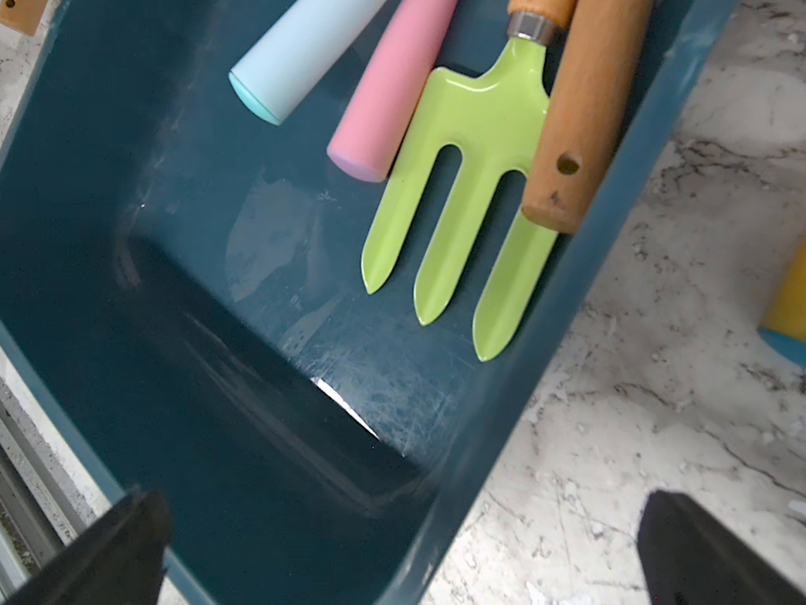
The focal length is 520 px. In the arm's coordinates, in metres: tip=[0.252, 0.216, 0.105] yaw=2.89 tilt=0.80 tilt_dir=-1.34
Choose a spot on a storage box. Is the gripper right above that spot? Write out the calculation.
Storage box: at (60, 175)
Spot straight below the gripper: (433, 502)
Error right in the picture: about -0.203 m
Error up in the picture: about 0.109 m
Picture right, in the arm's axes = (cos(yaw), sin(yaw)) = (cos(2.89), sin(2.89)) = (-0.969, 0.249)
Picture up, in the arm's axes = (-sin(yaw), cos(yaw)) = (-0.249, -0.969)
Move = error right * picture right + error up * picture up = -0.203 * (-0.969, 0.249) + 0.109 * (-0.249, -0.969) = (0.170, -0.156) m
New position = tip + move = (0.252, 0.216) + (0.170, -0.156) = (0.422, 0.060) m
Length of the move = sqrt(0.170^2 + (-0.156)^2) = 0.231 m
Lined up (within 0.02 m)? 0.231 >= 0.02, so no
